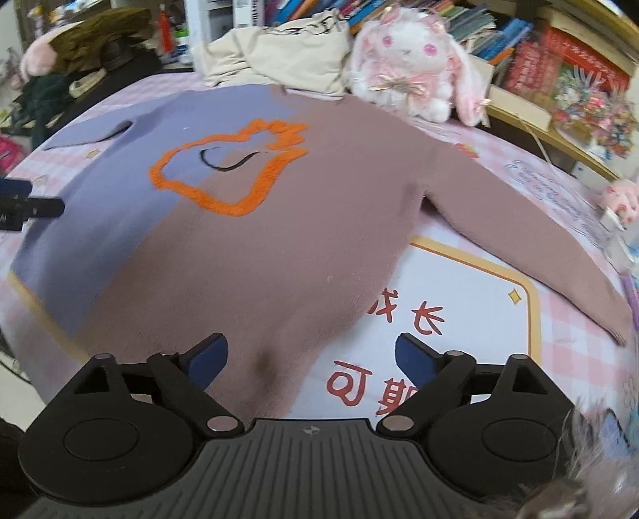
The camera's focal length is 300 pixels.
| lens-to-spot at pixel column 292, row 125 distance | 33.9 cm |
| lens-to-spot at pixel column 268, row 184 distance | 25.5 cm |
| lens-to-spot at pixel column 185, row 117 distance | 35.5 cm |
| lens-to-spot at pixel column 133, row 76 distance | 53.2 cm |
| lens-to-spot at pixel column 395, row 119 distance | 34.8 cm |
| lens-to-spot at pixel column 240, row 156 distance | 27.1 cm |
